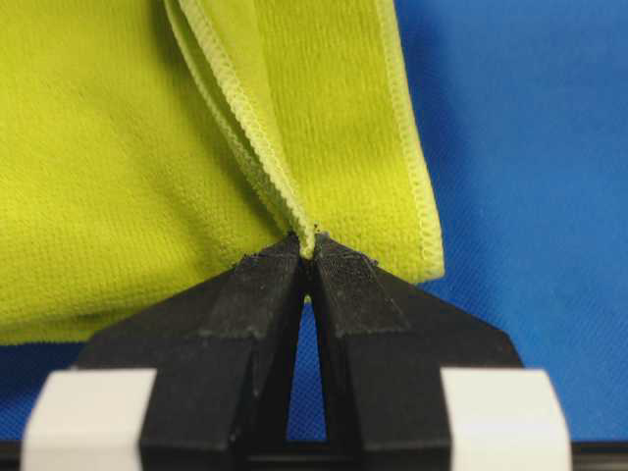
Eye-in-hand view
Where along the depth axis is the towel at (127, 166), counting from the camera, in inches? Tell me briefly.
Seen from the camera, the towel at (127, 166) lies at a depth of 6.7 inches.
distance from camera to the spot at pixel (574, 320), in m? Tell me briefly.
Relative to the camera, the spot at pixel (574, 320) sits at a depth of 0.173 meters.
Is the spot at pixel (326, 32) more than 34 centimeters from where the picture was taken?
no
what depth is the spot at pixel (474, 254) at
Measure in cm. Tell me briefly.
The range from the camera to the spot at pixel (474, 254) is 17.8 centimeters.
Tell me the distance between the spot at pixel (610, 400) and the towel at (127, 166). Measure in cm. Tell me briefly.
The estimated distance from the towel at (127, 166) to the spot at pixel (610, 400) is 14.6 centimeters.
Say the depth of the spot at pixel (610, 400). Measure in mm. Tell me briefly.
From where the picture was taken, the spot at pixel (610, 400) is about 169 millimeters away.
